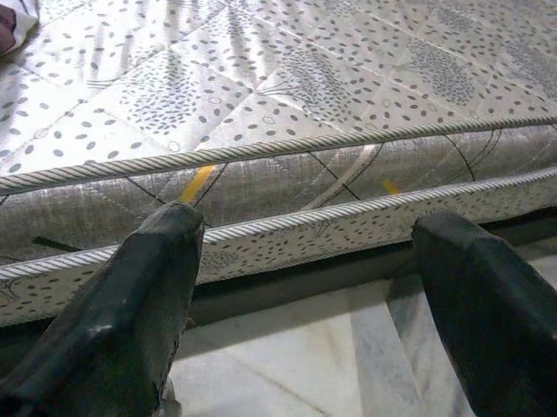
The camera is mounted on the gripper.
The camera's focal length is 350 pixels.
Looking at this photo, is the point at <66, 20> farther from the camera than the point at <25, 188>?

yes

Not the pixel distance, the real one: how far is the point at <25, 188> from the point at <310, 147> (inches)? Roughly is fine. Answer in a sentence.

Taking depth into account, the point at <25, 188> and the point at <310, 147> are 8 inches apart.

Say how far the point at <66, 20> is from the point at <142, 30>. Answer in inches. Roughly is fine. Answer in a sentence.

The vector from the point at <66, 20> to the point at <142, 30> has a length of 3 inches.

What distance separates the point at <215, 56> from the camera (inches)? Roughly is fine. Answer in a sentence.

The distance from the camera to the point at <215, 56> is 14 inches.

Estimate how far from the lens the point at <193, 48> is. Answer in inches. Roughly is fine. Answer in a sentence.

The camera's distance to the point at <193, 48> comes out to 14 inches.

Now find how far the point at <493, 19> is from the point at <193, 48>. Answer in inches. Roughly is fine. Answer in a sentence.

The estimated distance from the point at <493, 19> to the point at <193, 48> is 16 inches.

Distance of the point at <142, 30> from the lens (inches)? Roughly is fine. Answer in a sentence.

The point at <142, 30> lies at roughly 14 inches from the camera.

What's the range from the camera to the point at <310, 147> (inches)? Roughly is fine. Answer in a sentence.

The estimated depth of the point at <310, 147> from the camera is 12 inches.

